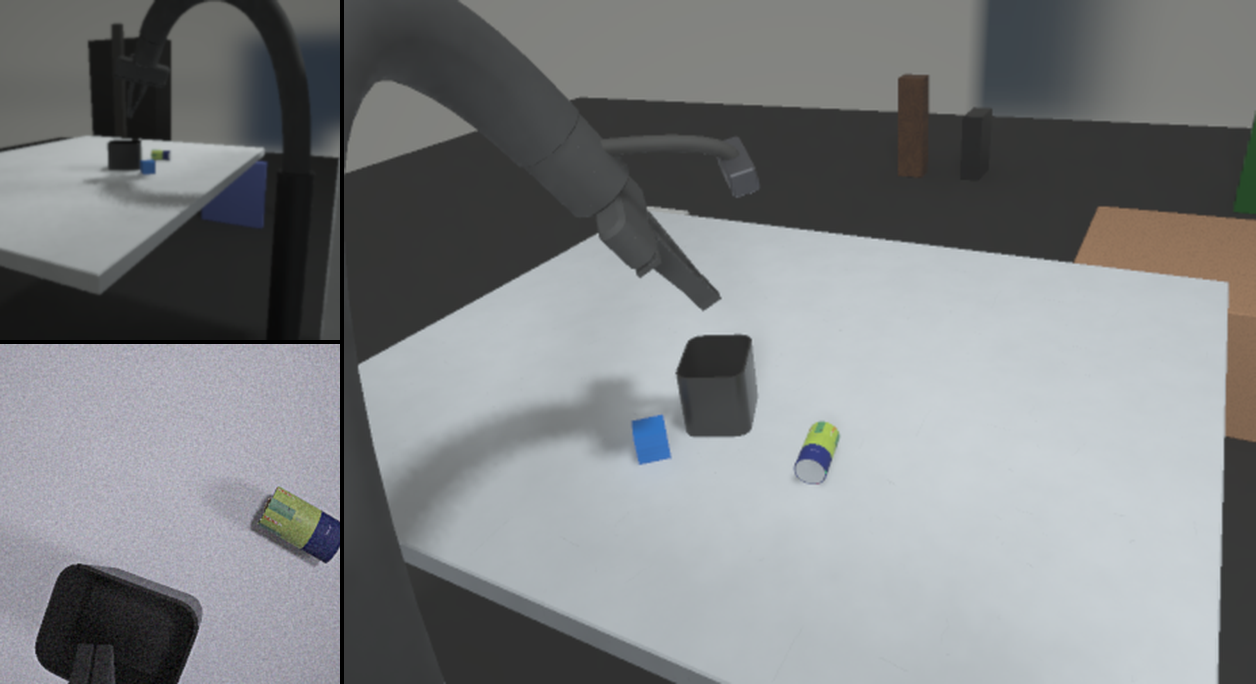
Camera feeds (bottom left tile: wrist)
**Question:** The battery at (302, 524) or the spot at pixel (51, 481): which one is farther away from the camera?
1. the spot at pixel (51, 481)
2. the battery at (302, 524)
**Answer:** 1

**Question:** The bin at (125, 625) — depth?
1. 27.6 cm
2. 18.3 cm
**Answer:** 1

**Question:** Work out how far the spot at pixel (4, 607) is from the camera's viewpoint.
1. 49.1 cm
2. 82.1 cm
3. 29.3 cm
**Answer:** 3

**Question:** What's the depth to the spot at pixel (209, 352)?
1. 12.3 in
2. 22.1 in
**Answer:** 1

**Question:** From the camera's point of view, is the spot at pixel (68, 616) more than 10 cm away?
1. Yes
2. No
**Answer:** 1

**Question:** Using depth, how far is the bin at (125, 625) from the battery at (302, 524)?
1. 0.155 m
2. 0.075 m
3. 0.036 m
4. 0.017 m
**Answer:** 1

